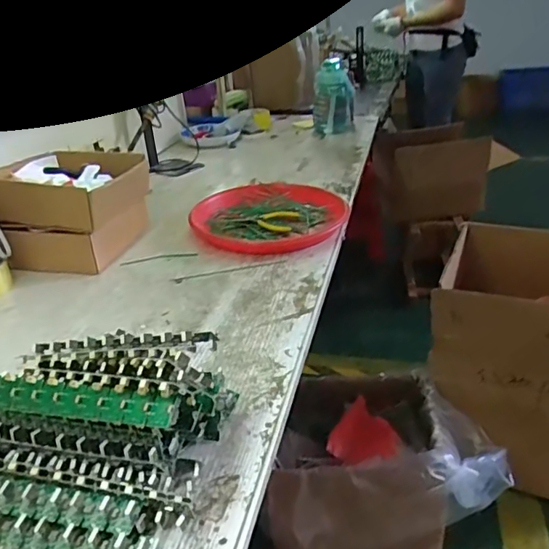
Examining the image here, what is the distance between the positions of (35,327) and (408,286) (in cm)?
157.9

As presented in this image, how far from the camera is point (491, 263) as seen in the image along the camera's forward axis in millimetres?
1434

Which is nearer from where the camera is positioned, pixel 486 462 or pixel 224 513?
pixel 224 513

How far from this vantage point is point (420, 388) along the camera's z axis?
1185mm

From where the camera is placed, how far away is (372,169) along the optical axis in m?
2.070

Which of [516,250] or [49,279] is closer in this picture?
[49,279]

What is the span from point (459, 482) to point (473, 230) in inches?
27.74

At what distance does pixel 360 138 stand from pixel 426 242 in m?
0.567

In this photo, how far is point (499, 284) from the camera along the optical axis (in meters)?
1.459

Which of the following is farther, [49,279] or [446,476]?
[446,476]

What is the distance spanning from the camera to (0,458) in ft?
1.587

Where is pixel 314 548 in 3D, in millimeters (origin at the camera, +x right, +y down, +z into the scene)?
(76, 520, 1010)

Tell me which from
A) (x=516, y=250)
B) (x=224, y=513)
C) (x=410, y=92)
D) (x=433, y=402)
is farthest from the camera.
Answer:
(x=410, y=92)

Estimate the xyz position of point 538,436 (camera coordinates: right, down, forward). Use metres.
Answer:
(0.584, 0.359, 1.177)

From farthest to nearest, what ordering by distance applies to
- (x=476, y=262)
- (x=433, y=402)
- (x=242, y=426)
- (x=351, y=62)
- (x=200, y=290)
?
(x=351, y=62), (x=476, y=262), (x=433, y=402), (x=200, y=290), (x=242, y=426)

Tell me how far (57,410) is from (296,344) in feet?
0.977

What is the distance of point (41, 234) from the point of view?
0.852m

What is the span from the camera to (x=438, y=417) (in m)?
1.113

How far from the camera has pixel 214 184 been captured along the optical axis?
1.293m

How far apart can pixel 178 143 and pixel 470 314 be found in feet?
2.979

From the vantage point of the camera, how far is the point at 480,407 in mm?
1209

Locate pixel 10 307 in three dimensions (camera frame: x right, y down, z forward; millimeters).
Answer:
(-390, 49, 786)

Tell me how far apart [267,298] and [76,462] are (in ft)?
1.212
